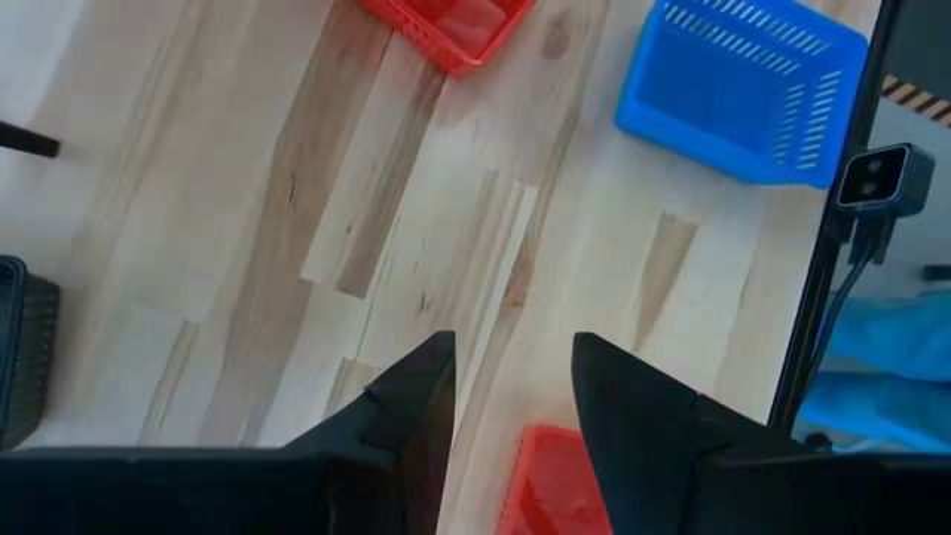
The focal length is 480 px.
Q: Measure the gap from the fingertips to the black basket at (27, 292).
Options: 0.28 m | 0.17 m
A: 0.28 m
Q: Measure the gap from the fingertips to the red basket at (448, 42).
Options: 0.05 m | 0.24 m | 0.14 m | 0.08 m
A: 0.24 m
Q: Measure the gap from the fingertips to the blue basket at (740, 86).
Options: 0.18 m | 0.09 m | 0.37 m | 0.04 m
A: 0.37 m
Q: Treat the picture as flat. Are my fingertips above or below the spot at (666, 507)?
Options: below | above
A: above
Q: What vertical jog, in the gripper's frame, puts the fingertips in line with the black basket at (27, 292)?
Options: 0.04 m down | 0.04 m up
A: 0.04 m down
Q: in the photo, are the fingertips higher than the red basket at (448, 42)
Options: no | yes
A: no
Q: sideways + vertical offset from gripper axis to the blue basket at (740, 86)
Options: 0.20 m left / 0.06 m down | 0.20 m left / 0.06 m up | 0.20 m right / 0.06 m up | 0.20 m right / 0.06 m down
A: 0.20 m right / 0.06 m up
